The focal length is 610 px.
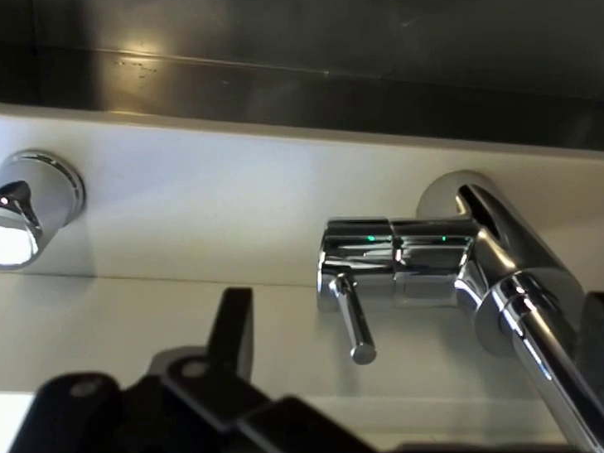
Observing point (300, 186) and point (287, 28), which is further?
point (287, 28)

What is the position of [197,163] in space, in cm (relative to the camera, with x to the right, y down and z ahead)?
(-5.9, -3.5, 34.3)

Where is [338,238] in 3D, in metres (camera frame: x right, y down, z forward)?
(0.018, 0.006, 0.302)

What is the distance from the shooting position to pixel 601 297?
5.96 inches

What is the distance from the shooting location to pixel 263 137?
0.34 meters

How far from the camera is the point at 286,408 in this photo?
95 mm

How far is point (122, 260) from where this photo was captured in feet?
1.21

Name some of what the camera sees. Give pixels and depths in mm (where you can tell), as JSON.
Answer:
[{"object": "thin pin lever", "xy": [354, 325]}, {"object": "chrome knob", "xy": [19, 213], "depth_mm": 287}]

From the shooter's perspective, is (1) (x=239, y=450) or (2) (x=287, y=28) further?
(2) (x=287, y=28)

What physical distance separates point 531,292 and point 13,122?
273mm

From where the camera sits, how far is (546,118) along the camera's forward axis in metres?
0.48

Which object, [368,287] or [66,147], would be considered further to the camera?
[66,147]

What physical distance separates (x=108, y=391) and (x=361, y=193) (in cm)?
27.1

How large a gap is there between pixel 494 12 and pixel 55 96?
336mm

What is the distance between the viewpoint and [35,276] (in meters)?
0.36

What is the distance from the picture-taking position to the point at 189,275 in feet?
1.24

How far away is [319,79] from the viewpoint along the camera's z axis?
493mm

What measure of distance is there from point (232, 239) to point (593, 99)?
354 millimetres
